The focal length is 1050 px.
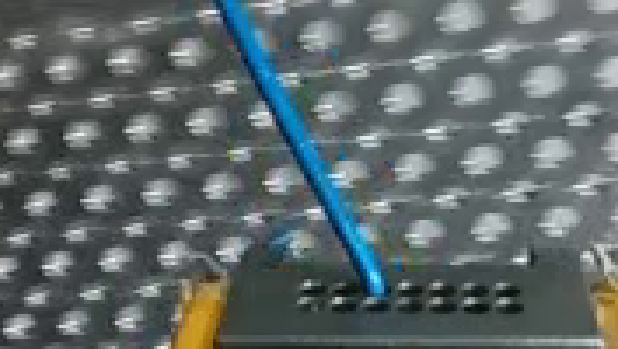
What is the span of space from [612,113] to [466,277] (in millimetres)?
173

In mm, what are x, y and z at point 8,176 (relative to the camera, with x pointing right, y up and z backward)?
(-93, -1, -342)

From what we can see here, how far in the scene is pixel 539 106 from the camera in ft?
0.957

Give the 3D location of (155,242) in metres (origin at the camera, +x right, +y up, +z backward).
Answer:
(-0.048, -0.022, -0.334)

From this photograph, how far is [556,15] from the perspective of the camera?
0.936ft

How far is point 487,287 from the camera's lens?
0.126m

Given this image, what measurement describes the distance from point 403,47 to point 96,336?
0.454 ft

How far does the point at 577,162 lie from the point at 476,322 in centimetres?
18.2

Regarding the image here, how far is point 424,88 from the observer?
30.0cm

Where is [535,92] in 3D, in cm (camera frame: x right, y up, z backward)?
(6.3, 2.3, -29.1)

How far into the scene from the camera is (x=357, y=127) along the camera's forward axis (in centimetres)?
30.8

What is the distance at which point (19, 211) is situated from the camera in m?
0.345

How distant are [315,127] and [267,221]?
34mm

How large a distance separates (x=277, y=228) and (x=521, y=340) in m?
0.207

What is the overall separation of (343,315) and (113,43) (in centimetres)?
21.6

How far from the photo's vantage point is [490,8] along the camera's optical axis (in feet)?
0.951

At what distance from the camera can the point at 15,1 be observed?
0.329 m

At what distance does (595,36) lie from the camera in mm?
284
